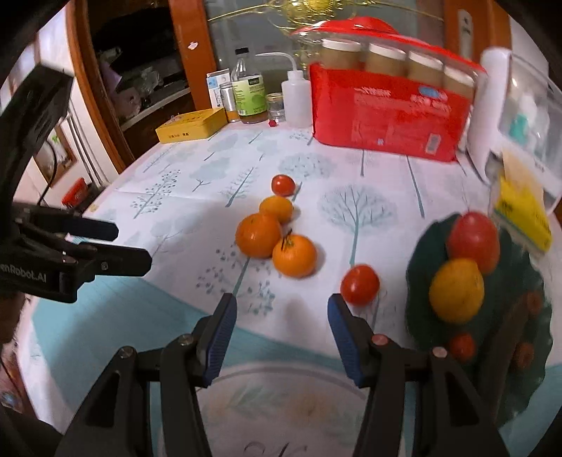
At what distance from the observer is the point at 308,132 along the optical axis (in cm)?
39.9

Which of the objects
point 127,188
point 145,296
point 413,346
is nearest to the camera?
point 413,346

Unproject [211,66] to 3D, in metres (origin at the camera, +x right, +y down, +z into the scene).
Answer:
(-0.202, -0.503, 0.438)

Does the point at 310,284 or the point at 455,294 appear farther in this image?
the point at 310,284

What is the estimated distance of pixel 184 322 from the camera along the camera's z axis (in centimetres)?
17.9

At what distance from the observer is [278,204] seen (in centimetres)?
22.5

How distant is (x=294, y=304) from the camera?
0.182 metres

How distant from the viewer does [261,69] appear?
14.71 inches

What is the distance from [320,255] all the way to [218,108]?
0.480m

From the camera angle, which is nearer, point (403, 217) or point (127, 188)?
point (403, 217)

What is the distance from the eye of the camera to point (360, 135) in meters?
0.311

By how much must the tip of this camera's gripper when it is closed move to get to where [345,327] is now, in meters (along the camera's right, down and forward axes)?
(0.026, 0.001, -0.044)

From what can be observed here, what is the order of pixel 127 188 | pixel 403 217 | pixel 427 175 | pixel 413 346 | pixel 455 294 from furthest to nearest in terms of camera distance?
pixel 127 188, pixel 427 175, pixel 403 217, pixel 413 346, pixel 455 294

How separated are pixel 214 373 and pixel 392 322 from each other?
15.3 cm

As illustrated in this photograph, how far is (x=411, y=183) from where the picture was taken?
0.884ft

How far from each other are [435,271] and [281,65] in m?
0.497

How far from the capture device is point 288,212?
0.229m

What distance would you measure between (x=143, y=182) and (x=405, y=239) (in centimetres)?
46.1

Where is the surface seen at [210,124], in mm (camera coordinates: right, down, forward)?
(-169, -278, 437)

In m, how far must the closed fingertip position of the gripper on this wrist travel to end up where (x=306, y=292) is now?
0.063

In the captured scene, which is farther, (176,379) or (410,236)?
(410,236)

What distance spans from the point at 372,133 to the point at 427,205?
0.151m

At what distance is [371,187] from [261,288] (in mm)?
197

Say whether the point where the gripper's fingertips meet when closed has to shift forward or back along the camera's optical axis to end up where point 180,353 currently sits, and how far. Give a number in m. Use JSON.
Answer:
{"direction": "back", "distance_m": 0.065}

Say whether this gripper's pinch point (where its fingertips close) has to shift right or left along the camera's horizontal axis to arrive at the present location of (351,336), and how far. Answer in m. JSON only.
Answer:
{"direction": "right", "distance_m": 0.027}

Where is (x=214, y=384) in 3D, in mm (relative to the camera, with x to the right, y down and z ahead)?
(-55, 117, 142)

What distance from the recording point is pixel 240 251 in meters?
0.224
